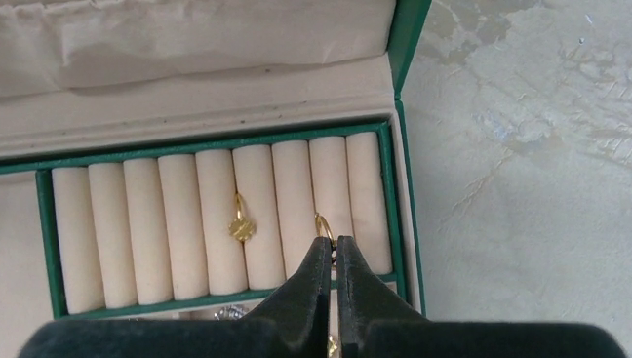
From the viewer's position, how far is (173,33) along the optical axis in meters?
0.147

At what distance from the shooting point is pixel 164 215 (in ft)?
0.609

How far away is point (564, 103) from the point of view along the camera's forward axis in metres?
0.238

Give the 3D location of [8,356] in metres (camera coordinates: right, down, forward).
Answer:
(-0.142, 0.082, 0.197)

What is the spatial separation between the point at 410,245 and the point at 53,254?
15.0 cm

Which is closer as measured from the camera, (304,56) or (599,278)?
(304,56)

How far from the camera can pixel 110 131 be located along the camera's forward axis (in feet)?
0.593

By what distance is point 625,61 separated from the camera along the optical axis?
0.238 meters

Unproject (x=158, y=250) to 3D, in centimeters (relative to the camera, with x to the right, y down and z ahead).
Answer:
(-6.7, 3.1, 18.3)

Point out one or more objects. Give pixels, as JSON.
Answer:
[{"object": "small gold ring", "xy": [321, 224]}]

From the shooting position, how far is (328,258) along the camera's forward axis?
0.393 feet

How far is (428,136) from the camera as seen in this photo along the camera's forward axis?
23.8cm

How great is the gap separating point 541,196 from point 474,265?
0.056 meters

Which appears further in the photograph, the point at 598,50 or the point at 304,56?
the point at 598,50

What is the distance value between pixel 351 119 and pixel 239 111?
4.7 centimetres

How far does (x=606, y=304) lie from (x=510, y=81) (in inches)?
5.61

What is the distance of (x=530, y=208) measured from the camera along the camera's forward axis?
236 mm
